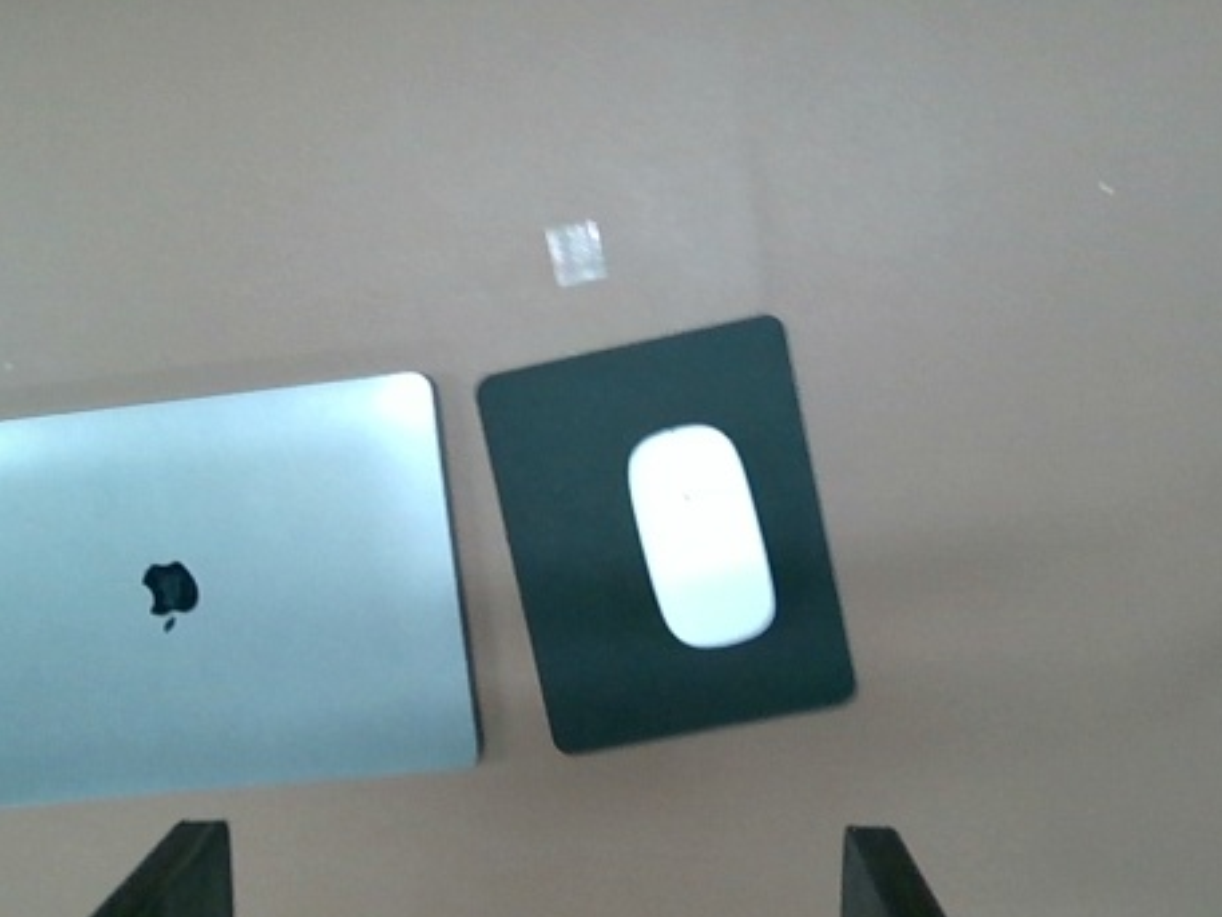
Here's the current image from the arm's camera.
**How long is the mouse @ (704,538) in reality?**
Approx. 12 cm.

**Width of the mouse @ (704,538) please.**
Approx. 6 cm.

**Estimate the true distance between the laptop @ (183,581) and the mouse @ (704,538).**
Approx. 28 cm.

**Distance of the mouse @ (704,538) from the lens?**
Approx. 54 cm.

